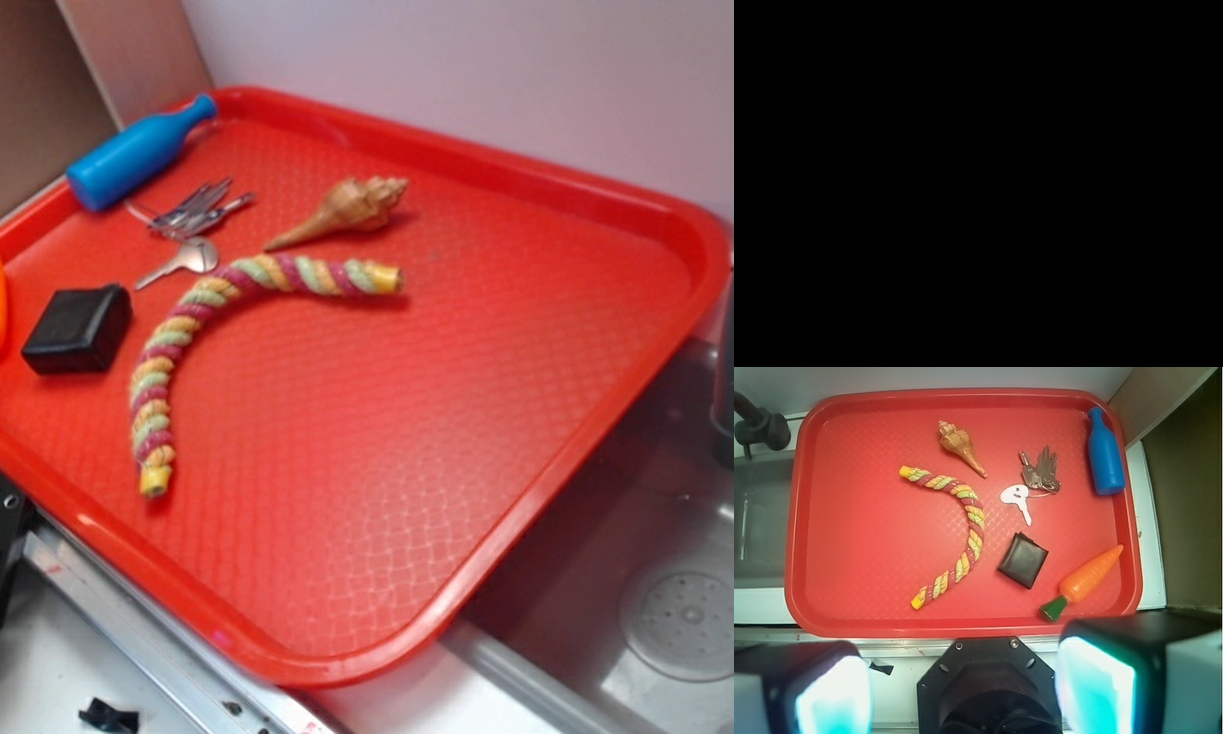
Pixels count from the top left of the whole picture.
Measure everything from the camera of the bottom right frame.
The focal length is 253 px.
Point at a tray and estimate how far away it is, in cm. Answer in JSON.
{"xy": [872, 566], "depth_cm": 28.5}
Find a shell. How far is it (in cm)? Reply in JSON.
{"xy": [961, 446], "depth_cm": 29.3}
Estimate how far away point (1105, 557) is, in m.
0.28
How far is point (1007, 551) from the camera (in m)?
0.27
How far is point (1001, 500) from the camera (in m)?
0.30
